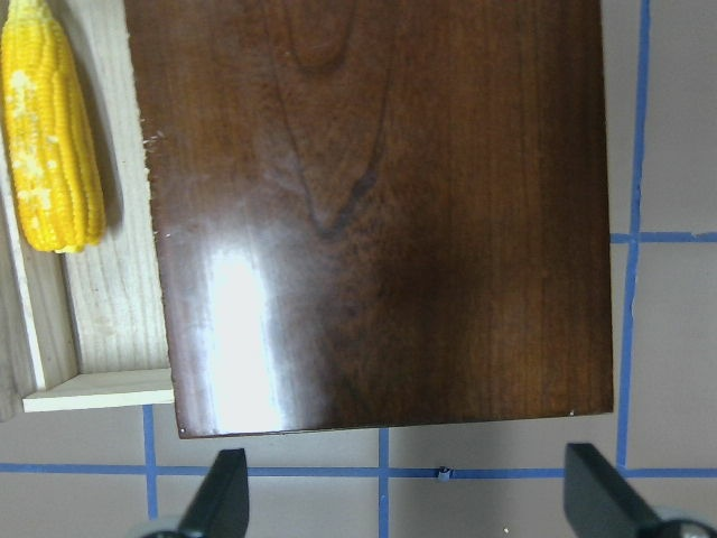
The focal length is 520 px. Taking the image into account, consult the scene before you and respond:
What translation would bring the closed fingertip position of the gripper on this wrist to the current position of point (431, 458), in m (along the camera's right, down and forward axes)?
(0.059, 0.134, 0.368)

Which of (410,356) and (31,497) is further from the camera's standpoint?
(31,497)

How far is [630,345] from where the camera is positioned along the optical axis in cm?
51.1

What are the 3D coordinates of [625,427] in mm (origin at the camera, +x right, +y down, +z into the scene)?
(266, 157, 522)

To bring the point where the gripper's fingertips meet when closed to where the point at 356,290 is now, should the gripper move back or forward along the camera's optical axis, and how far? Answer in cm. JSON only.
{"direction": "forward", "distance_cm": 13.9}

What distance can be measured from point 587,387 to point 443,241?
0.121 m

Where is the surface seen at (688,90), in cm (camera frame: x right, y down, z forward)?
(30.7, -17.0, 48.5)

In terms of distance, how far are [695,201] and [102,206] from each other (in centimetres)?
51.9

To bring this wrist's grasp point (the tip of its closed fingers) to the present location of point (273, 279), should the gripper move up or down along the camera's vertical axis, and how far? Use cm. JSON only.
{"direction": "up", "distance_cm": 5.3}

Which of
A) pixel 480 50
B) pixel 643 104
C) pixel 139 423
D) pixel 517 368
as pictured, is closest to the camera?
pixel 480 50

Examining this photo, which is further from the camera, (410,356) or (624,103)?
(624,103)

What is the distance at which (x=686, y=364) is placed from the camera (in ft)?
1.687

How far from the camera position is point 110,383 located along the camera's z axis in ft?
1.220

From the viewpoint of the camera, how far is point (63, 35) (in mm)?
352

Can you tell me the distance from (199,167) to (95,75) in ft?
0.507

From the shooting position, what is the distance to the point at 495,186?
29.2cm

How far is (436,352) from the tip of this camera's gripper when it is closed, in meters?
0.147

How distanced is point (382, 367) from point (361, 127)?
0.452 feet

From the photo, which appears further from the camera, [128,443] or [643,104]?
[128,443]

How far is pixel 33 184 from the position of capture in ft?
1.101

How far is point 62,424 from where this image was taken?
0.536 meters

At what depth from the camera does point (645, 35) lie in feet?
1.572

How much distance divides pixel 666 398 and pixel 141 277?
50.2 cm

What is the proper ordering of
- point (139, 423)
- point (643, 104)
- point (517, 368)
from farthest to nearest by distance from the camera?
1. point (139, 423)
2. point (643, 104)
3. point (517, 368)

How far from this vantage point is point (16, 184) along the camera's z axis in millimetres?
339

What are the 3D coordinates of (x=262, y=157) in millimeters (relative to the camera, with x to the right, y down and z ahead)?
(-55, -64, 291)

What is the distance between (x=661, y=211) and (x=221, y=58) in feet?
1.398
